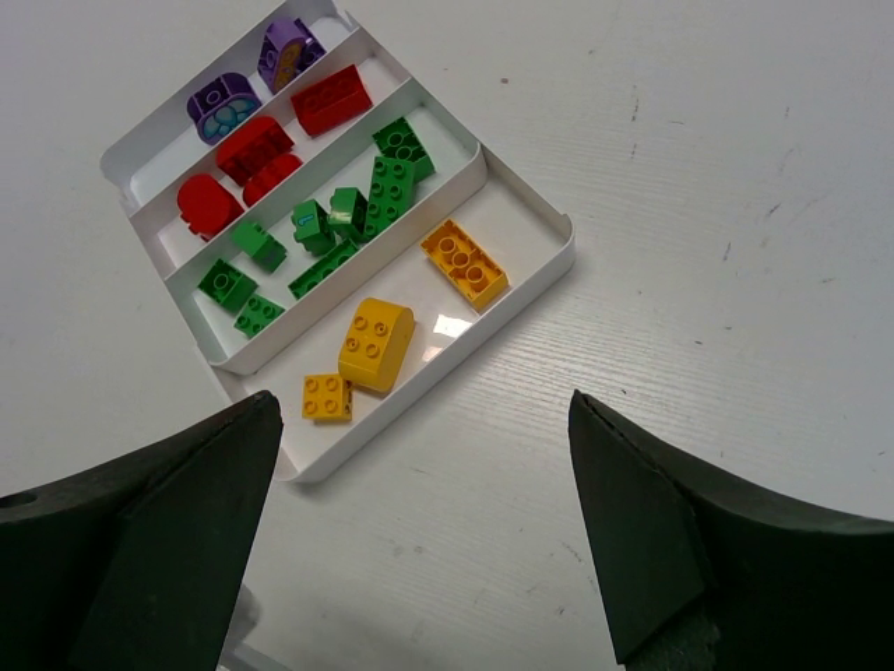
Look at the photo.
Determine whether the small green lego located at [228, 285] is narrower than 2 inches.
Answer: Yes.
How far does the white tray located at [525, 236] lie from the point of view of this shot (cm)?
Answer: Its depth is about 41.4 centimeters.
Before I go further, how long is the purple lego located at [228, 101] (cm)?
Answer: close to 5.8 centimeters
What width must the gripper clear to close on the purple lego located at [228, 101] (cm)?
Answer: About 4.1 centimeters, judging by the image.
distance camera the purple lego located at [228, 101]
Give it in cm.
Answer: It's roughly 46.8 centimeters from the lens.
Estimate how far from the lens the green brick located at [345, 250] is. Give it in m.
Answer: That's 0.436 meters.
